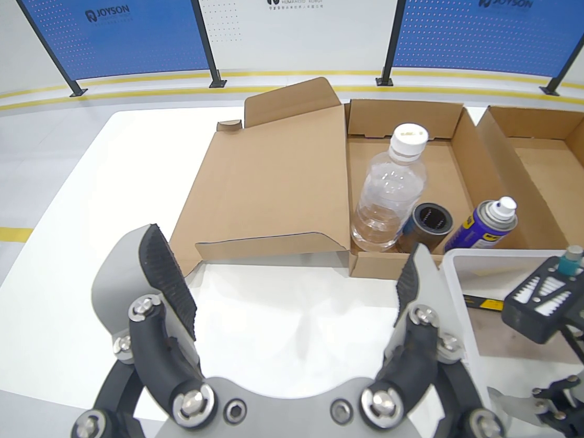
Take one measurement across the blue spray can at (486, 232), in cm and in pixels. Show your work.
Real size ≈ 4.4 cm
Edges: (470, 216), (497, 243)
Apparent size = √((497 - 470)² + (243 - 216)²) = 38 px
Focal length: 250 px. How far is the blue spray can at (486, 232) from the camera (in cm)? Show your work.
Depth = focal length · real size / apparent size = 250 · 4.4 / 38 = 28.9 cm
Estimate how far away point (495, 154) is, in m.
0.415
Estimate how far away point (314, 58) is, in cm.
204.1
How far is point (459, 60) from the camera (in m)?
1.947
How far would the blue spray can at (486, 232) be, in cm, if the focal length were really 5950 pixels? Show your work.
Depth = focal length · real size / apparent size = 5950 · 4.4 / 38 = 688.9 cm
